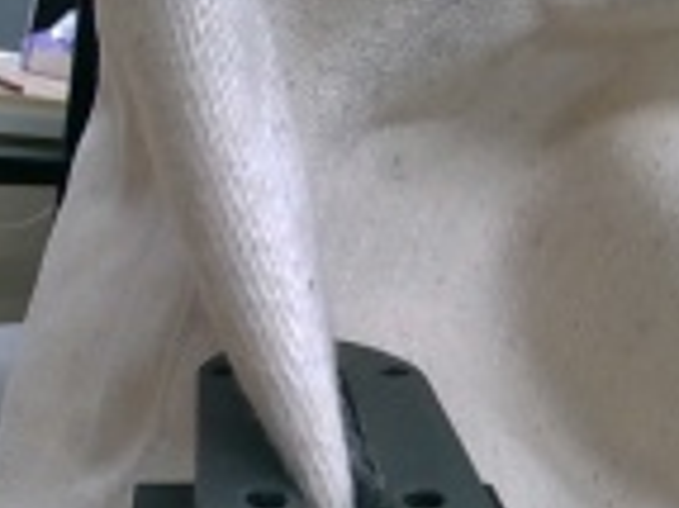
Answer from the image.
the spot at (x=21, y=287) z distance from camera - 1.74 meters
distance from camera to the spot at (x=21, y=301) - 1.75 meters
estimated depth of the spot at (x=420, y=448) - 0.09 meters
